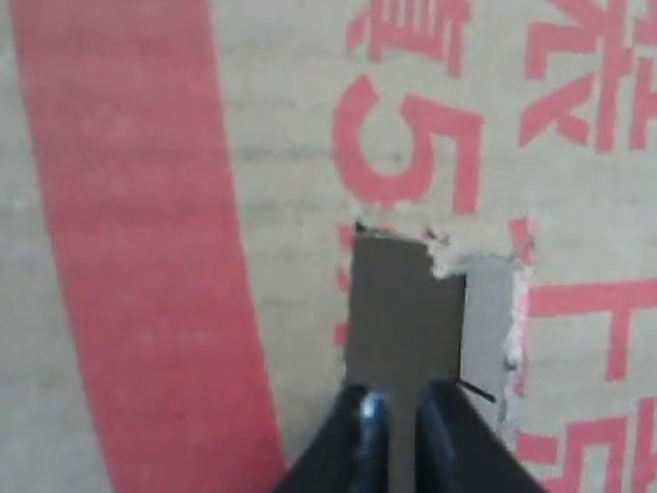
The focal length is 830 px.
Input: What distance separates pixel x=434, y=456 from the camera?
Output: 9.5 cm
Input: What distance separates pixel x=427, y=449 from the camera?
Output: 9.9 cm
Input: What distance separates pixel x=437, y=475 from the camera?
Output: 9.2 cm
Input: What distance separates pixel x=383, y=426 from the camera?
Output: 10.2 cm
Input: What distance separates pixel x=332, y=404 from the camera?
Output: 12.3 cm
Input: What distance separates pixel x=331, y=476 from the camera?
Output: 8.8 cm
